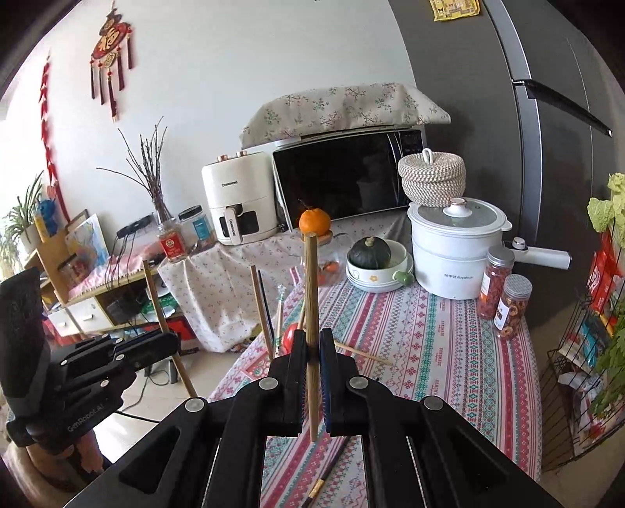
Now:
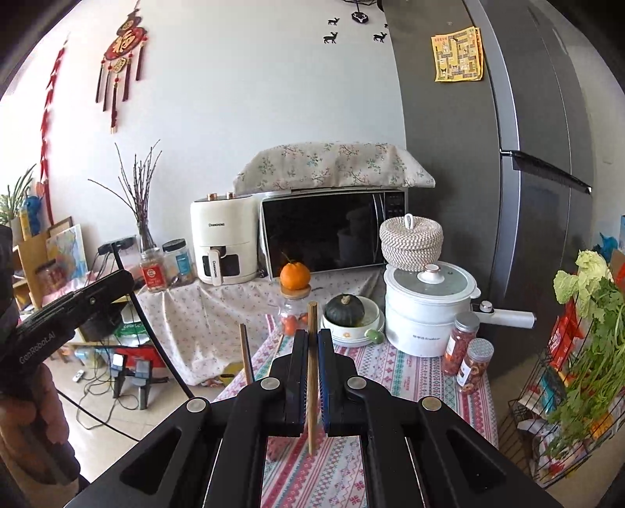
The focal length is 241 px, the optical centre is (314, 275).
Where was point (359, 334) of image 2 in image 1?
[386, 277]
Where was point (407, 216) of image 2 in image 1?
[425, 151]
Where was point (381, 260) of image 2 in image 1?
[404, 201]
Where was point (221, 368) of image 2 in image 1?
[249, 330]
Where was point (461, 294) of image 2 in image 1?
[492, 226]
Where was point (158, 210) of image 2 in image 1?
[172, 184]
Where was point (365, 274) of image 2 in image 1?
[390, 218]
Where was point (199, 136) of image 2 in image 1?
[202, 105]
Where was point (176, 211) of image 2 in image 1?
[190, 181]
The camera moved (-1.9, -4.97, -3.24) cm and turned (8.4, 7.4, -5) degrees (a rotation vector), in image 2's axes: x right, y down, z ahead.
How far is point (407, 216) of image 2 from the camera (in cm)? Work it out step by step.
In image 1: (425, 151)
Lens distortion: too large to triangulate
Depth ~ 59.0 cm
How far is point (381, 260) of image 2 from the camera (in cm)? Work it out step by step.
In image 1: (404, 201)
Lens distortion: too large to triangulate
Depth ~ 78.2 cm
